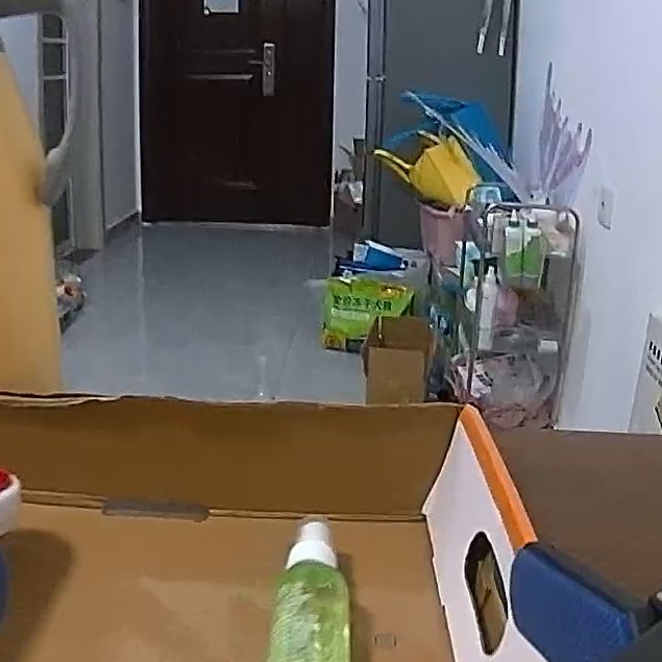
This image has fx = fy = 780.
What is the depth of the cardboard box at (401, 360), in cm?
212.2
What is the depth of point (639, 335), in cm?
142.2
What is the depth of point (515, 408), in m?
2.02
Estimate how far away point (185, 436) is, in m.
0.40
